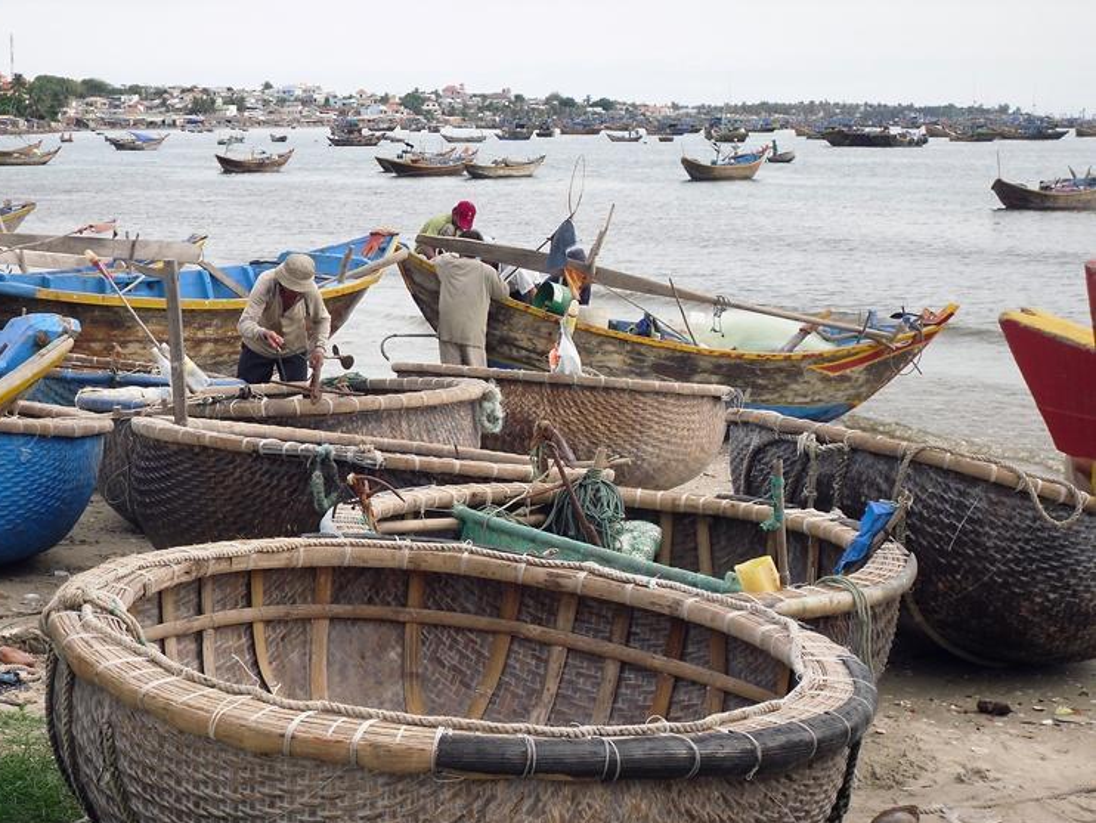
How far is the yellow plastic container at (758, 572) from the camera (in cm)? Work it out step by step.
Edges: (738, 583), (778, 571)
Real size ≈ 13.8 cm
Apparent size = √((778 - 738)² + (583 - 571)²) = 42 px
Focal length ≈ 1510 px
Distance = focal length · real size / apparent size = 1510 · 13.8 / 42 = 496.1 cm
